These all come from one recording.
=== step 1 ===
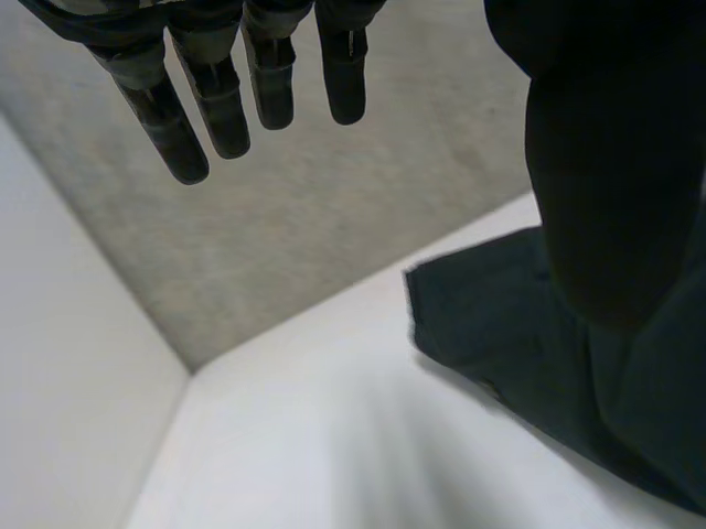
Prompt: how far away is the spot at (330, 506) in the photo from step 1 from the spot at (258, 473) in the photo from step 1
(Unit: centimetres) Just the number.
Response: 10.9

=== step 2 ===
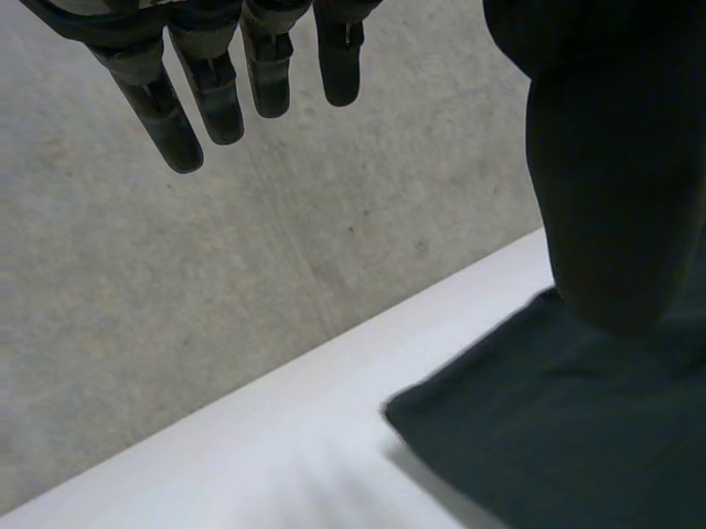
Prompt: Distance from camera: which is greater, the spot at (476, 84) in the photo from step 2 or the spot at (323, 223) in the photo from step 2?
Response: spot at (476, 84) in the photo from step 2

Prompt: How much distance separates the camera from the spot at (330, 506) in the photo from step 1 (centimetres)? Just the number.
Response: 34.2

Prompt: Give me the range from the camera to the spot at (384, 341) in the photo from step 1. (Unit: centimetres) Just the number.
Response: 52.7

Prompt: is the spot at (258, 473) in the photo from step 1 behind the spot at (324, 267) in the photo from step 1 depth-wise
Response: no

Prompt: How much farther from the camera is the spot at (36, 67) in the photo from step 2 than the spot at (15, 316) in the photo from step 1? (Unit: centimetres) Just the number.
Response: 8.7

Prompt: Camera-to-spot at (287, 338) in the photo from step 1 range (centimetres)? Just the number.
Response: 68.9

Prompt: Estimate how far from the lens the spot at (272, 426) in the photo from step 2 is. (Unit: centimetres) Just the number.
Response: 49.2

